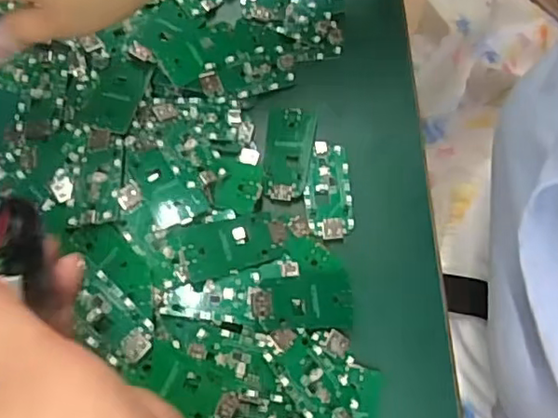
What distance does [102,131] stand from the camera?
374mm

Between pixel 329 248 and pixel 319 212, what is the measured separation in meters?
0.02

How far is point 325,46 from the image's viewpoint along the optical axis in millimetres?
413

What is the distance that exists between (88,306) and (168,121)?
0.406 feet

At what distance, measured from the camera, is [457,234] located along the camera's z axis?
387 millimetres

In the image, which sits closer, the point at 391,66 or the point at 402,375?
the point at 402,375

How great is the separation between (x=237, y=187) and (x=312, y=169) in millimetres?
53

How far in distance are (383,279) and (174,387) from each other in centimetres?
13.9

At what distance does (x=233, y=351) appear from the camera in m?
0.35

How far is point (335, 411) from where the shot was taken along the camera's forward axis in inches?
13.55

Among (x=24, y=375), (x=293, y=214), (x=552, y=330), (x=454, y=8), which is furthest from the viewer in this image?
(x=454, y=8)

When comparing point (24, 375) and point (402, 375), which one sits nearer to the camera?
point (24, 375)

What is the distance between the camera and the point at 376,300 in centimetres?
37.4

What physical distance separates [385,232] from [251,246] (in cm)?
8.7

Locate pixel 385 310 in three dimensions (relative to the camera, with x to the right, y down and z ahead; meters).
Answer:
(0.065, 0.062, 0.374)

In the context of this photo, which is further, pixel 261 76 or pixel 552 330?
pixel 261 76

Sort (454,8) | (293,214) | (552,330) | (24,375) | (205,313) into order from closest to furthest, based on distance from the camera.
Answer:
(24,375) < (552,330) < (205,313) < (293,214) < (454,8)

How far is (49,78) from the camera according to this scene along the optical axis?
15.77 inches

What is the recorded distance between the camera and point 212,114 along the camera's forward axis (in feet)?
1.28

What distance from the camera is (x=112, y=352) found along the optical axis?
32.6cm

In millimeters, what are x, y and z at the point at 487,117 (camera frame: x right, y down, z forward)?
(153, -67, 431)

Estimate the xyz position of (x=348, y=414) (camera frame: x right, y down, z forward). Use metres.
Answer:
(0.039, 0.114, 0.345)

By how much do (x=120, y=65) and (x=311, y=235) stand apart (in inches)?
6.69
